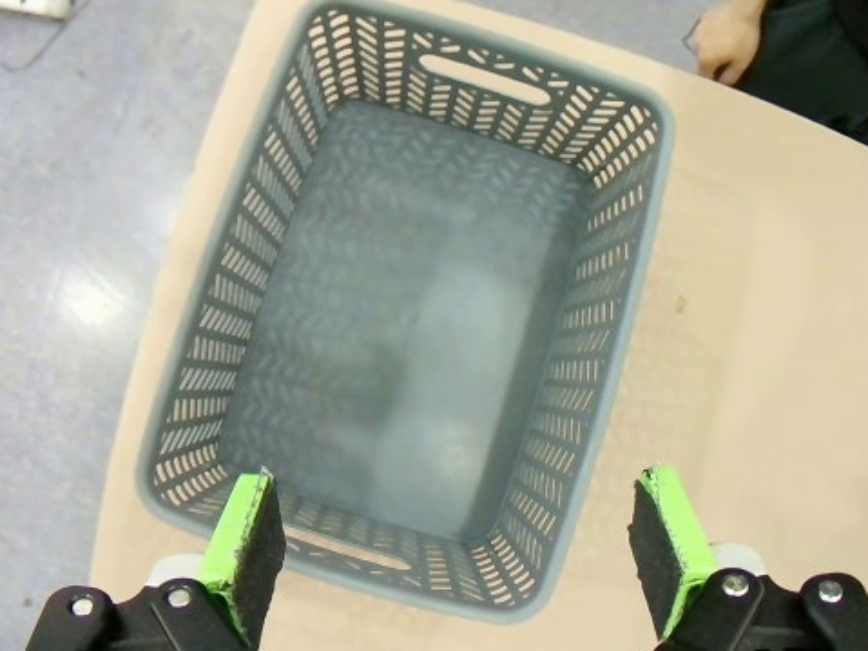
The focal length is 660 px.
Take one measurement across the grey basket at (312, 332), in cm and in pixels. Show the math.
Physical span ≈ 22.6 cm
Opposite edges: (211, 245), (619, 373)
Span in the image = √((619 - 211)² + (373 - 245)²) = 428 px
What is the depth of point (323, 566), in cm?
30.9
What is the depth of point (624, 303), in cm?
34.2
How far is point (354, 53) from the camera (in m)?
0.402
